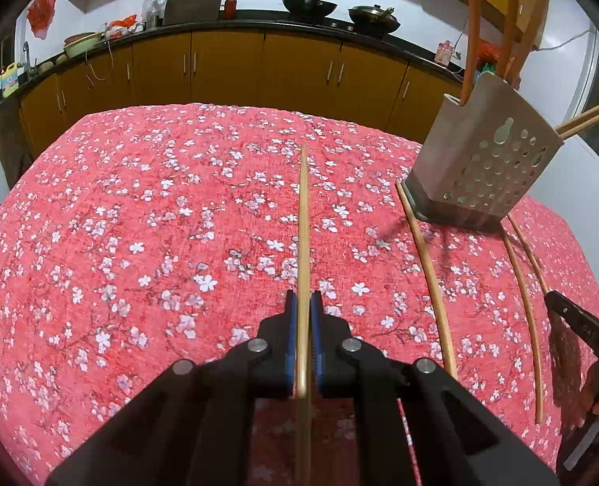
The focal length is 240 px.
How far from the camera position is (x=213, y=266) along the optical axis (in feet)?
0.446

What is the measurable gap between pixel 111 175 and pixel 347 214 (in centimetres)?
21.8

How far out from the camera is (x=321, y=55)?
3.055ft

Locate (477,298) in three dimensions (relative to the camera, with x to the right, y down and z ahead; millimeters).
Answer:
(143, 46, 152)

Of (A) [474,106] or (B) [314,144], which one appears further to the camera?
(B) [314,144]

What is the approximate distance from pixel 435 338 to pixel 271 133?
0.247 metres

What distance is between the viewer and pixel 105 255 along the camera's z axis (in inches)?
4.85

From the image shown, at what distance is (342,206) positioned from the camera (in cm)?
18.9

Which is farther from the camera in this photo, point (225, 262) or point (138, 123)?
point (138, 123)

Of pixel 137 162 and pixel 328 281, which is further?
pixel 137 162

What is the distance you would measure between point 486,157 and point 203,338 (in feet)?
0.760

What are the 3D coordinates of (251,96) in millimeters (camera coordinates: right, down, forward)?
(-259, -781, 1103)

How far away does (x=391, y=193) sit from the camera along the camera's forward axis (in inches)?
8.43

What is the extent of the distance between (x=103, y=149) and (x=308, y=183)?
238mm

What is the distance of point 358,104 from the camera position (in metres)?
1.147

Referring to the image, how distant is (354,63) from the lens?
3.140 feet

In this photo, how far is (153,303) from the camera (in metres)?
0.113

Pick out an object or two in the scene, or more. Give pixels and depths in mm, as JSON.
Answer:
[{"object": "wooden chopstick", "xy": [302, 227], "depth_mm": 162}, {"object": "red floral cloth", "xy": [146, 239], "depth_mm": 138}, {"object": "grey perforated utensil holder", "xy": [482, 156], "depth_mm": 140}]
